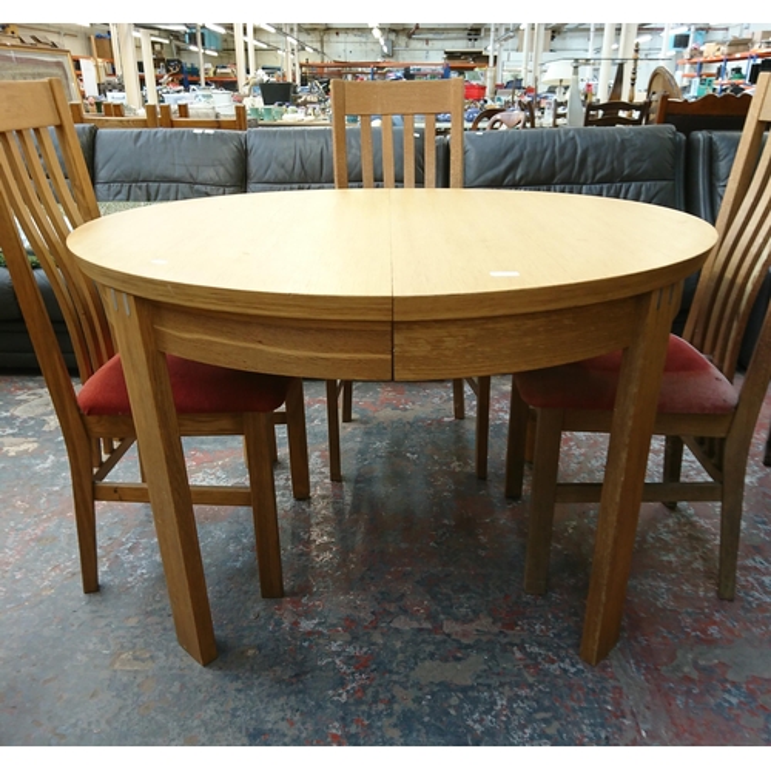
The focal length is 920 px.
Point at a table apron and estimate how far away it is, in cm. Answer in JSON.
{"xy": [400, 340], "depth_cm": 134.5}
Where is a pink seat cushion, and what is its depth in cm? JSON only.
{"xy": [603, 384], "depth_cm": 176.1}
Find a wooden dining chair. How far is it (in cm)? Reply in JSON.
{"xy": [386, 110], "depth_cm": 244.2}
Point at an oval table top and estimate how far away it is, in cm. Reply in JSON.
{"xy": [392, 253], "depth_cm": 149.5}
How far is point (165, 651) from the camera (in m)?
1.80
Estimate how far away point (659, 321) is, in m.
1.49
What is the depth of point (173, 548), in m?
1.67
